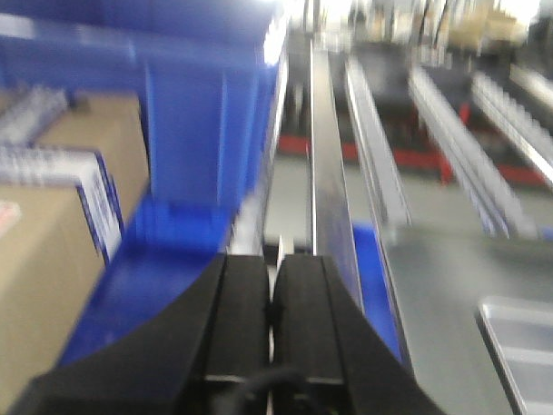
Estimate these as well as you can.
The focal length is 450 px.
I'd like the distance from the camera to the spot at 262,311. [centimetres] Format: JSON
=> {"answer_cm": 9}
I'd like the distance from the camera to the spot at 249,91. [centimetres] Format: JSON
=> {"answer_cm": 37}
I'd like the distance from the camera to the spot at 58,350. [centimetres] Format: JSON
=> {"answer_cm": 29}
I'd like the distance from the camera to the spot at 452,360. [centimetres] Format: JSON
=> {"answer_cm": 35}
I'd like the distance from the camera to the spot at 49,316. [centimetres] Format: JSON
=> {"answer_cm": 27}
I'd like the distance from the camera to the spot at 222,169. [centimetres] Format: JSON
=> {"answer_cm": 43}
